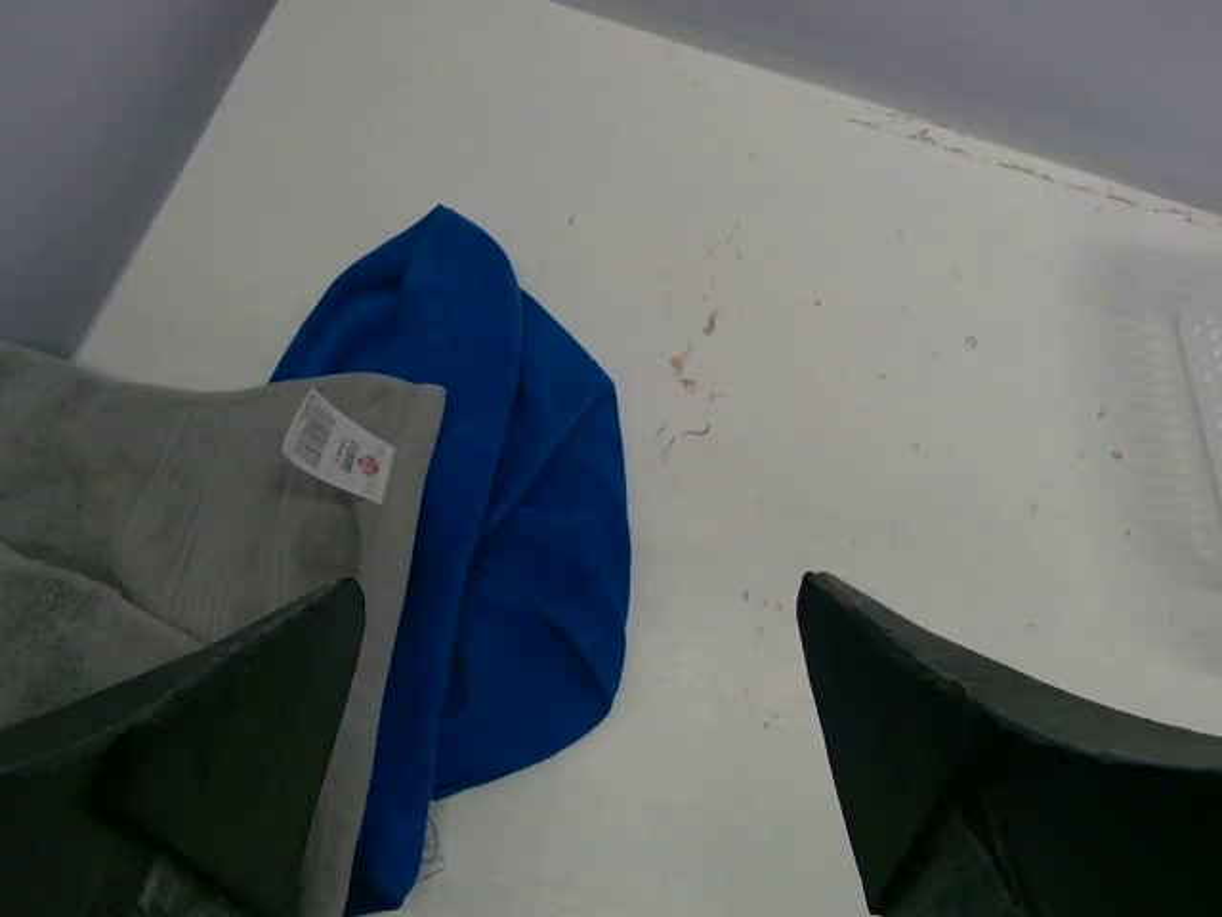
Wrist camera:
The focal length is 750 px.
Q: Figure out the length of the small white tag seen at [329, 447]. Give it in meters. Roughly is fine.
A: 0.04m
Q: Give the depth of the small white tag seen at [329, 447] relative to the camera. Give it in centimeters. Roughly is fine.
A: 30cm
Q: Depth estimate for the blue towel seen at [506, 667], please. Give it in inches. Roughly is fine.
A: 13in
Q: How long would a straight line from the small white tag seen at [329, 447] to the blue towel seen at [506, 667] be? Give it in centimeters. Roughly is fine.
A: 12cm
